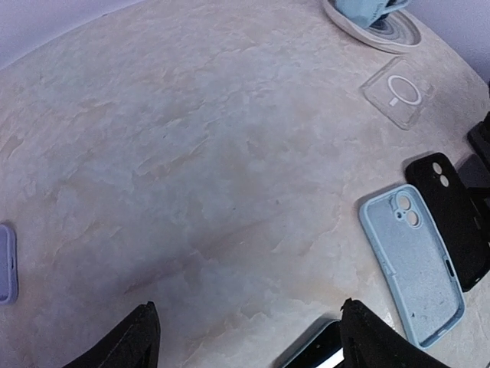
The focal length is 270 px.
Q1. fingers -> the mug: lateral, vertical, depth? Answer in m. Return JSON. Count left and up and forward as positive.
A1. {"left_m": -0.173, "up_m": 0.173, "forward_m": 0.330}

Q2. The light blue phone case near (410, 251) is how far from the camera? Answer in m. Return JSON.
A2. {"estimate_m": 0.217}

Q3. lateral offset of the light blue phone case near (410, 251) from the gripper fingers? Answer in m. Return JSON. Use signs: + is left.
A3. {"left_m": -0.154}

